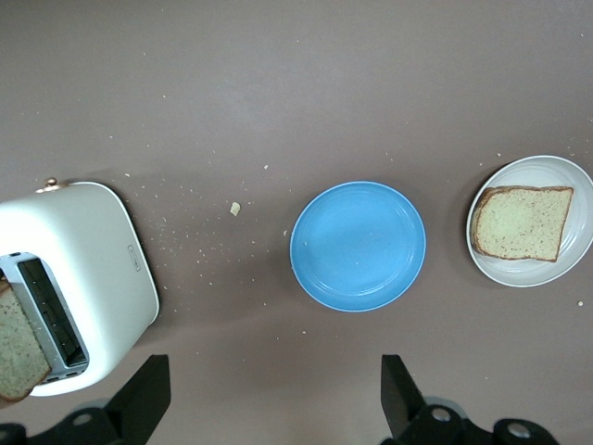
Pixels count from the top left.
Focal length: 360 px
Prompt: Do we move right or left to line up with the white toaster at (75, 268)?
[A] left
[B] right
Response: A

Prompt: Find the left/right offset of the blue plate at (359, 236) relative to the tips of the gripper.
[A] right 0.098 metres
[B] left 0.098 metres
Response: A

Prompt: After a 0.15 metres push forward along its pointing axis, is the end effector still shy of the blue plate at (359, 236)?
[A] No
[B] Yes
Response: B

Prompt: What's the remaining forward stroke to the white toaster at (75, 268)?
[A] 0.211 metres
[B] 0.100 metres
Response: A

